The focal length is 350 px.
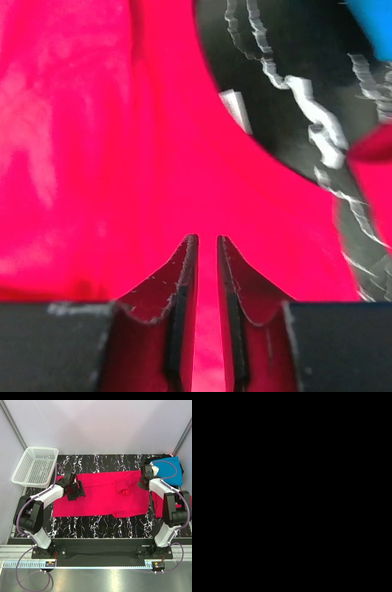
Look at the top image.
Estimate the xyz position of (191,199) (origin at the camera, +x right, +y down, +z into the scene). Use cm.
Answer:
(-0.2, 0.2, 19.8)

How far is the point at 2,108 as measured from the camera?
0.671 ft

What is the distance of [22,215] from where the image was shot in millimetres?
200

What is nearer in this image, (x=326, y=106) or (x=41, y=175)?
(x=326, y=106)

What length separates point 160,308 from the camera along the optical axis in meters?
0.07

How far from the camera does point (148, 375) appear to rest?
0.181ft

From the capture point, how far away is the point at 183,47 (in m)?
0.18

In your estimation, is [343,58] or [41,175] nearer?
[343,58]

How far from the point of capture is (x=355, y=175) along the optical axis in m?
0.18

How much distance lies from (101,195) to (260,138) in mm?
97

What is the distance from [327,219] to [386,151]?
4.5cm

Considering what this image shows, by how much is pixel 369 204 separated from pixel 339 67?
76 millimetres

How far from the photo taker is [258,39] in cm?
18.1

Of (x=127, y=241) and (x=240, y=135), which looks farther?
(x=127, y=241)

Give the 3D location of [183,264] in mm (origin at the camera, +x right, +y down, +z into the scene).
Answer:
(-4, 21, 108)

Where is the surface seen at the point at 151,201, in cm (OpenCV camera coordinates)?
(-2.5, 0.3, 20.1)

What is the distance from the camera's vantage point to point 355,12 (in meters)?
0.14

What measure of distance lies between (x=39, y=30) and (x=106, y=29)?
3.9cm

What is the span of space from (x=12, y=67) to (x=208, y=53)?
0.11 metres

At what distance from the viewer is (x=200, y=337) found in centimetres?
21.3
